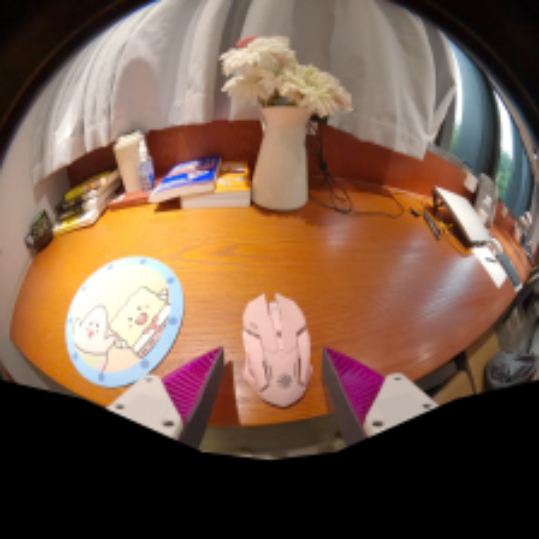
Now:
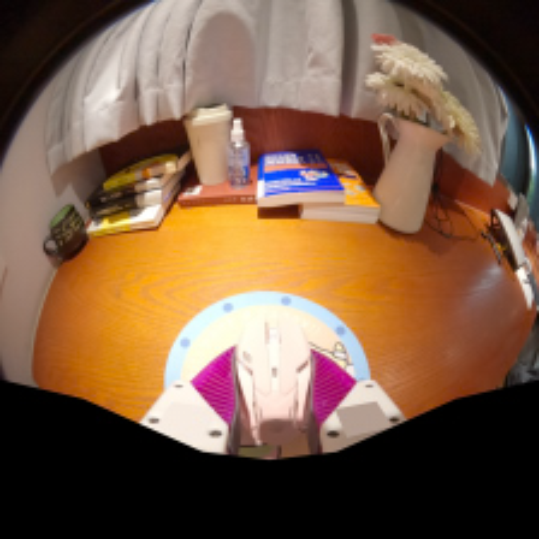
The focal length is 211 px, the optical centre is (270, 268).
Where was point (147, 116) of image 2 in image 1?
[87, 146]
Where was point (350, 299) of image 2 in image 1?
[190, 260]
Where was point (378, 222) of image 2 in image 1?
[252, 204]
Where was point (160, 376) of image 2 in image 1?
[68, 310]
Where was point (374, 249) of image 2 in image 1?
[235, 224]
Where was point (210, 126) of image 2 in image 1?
[127, 148]
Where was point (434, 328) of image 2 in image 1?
[278, 286]
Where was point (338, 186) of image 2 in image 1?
[210, 179]
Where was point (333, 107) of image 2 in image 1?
[199, 116]
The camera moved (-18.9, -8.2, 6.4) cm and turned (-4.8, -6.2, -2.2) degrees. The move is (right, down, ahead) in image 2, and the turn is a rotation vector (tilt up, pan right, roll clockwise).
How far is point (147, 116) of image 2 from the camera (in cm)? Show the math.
In image 1: (87, 146)
Lens distortion: too large to triangulate
Depth ≈ 21.7 cm
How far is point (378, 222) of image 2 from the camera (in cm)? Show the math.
In image 1: (252, 204)
Lens distortion: too large to triangulate
Depth ≈ 36.0 cm
